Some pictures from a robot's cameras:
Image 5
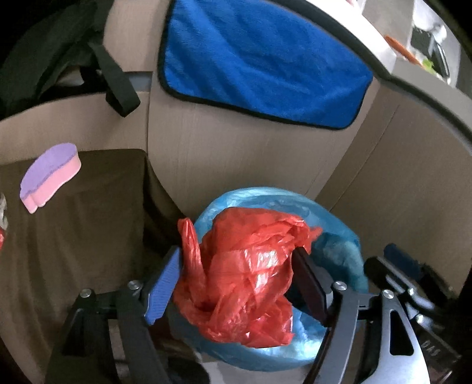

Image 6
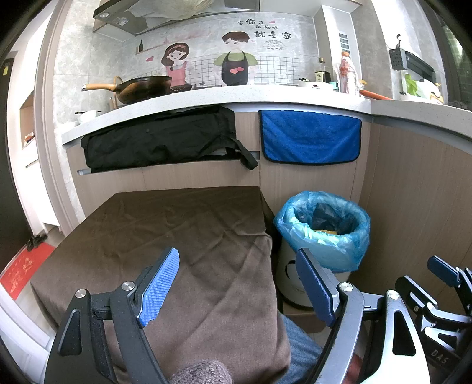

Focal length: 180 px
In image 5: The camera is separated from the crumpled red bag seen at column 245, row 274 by 9.6 centimeters.
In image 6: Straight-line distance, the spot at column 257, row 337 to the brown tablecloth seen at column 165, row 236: 29.4 centimeters.
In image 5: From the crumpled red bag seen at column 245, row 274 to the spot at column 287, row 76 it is 25.3 centimeters.
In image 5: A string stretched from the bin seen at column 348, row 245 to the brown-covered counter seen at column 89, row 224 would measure 32.4 centimeters.
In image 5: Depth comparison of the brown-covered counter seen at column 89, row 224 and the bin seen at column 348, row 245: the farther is the bin.
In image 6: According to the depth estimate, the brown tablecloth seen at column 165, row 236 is 38.8 centimeters from the camera.
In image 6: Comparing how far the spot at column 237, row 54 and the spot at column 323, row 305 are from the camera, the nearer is the spot at column 323, row 305.
